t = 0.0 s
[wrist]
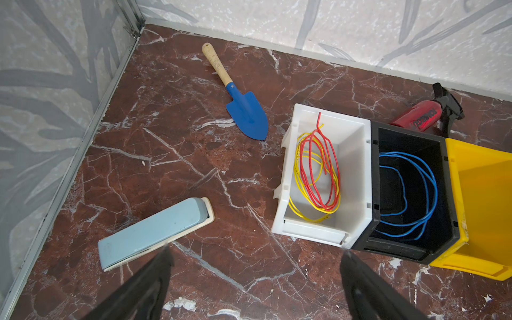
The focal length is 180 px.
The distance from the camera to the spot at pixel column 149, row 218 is 23 cm.
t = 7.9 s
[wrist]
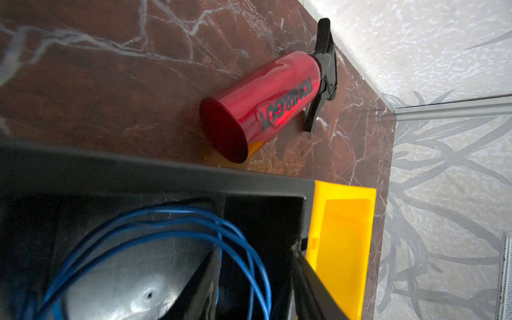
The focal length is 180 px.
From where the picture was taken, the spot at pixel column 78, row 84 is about 9 cm away.
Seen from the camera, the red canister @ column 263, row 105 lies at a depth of 12 cm.
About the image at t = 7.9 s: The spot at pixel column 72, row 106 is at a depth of 9 cm.
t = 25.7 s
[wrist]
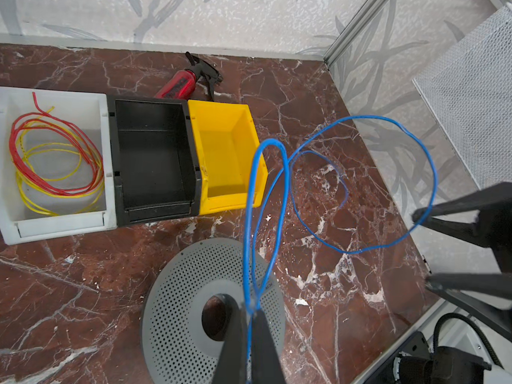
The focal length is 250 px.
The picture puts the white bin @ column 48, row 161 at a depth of 36 cm.
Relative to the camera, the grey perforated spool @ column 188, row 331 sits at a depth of 32 cm.
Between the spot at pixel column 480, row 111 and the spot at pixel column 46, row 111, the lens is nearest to the spot at pixel column 46, row 111.
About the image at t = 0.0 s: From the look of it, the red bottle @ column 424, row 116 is 33 cm from the camera.
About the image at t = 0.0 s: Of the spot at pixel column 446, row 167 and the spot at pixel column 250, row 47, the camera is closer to the spot at pixel column 446, row 167.
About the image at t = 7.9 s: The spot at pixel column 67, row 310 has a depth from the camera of 9 cm.
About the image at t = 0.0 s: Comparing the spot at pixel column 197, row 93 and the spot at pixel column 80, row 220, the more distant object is the spot at pixel column 197, row 93.
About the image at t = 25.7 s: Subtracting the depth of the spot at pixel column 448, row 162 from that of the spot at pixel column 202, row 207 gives -24 cm.
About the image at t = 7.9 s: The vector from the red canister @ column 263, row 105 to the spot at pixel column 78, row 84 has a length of 10 cm.
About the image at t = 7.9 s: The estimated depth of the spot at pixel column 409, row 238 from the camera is 53 cm.
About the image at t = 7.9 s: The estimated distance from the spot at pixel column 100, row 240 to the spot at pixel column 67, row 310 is 4 cm.
